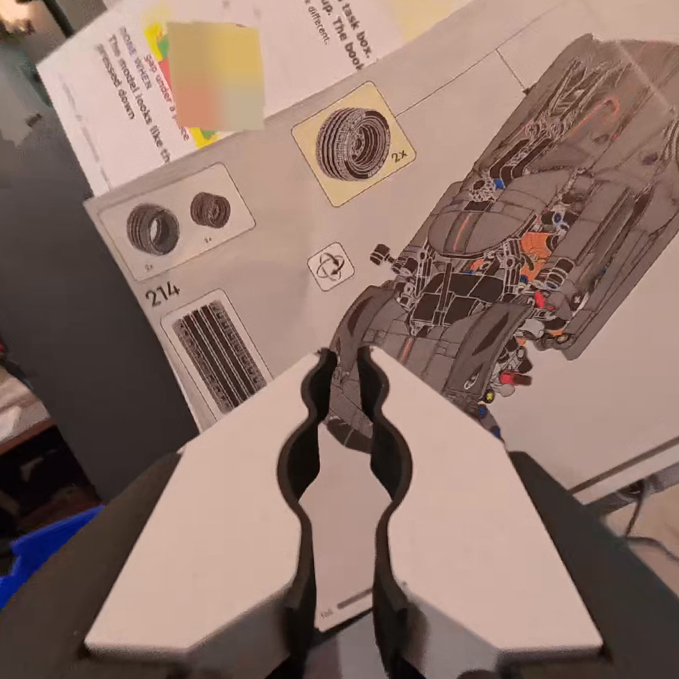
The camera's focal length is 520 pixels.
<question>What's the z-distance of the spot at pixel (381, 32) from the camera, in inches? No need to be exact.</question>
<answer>roughly 10 inches</answer>
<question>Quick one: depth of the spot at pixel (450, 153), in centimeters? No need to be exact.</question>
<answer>roughly 22 centimeters</answer>
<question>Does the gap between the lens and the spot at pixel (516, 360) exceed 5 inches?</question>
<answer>yes</answer>
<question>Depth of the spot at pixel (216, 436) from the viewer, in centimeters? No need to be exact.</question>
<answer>roughly 10 centimeters</answer>
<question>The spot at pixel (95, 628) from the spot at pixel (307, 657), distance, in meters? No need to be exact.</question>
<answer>roughly 0.35 meters</answer>
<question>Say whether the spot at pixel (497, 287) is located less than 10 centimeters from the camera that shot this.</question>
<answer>no</answer>
